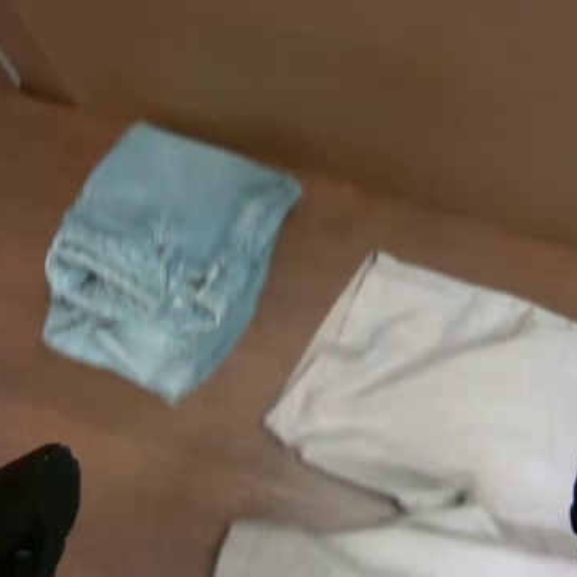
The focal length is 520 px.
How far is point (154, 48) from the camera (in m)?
0.54
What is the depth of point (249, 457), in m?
0.53
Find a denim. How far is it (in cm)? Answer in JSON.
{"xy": [169, 258], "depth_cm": 57.3}
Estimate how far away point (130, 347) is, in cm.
52.7
